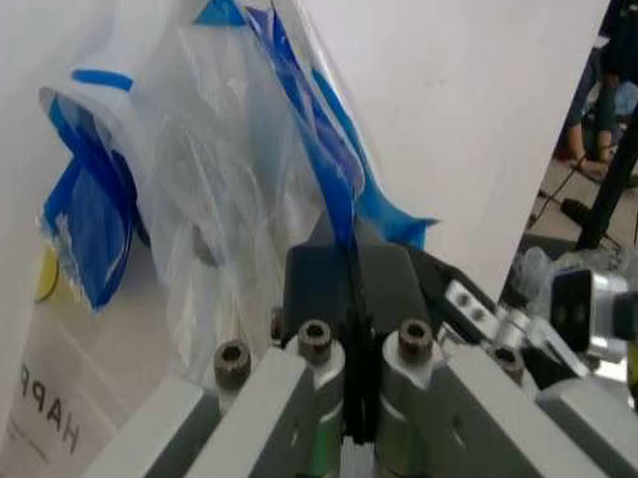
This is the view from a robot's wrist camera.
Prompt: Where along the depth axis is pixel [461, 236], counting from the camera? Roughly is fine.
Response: It's 53 centimetres away.

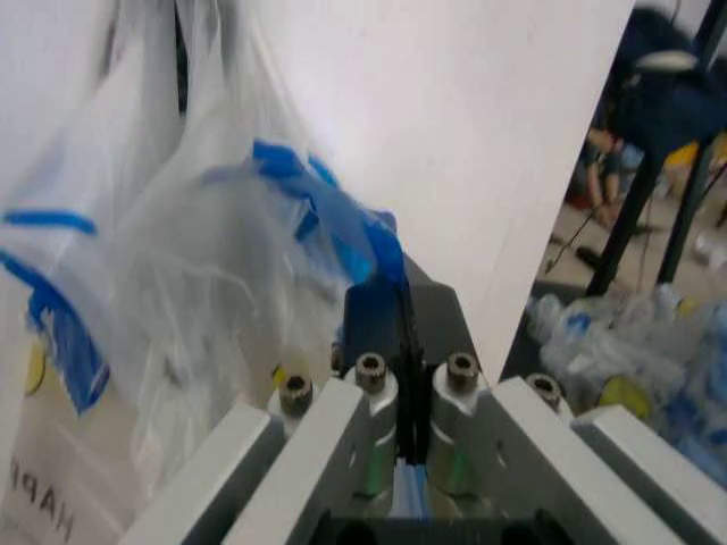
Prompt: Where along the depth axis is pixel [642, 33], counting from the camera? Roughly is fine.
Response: It's 81 centimetres away.

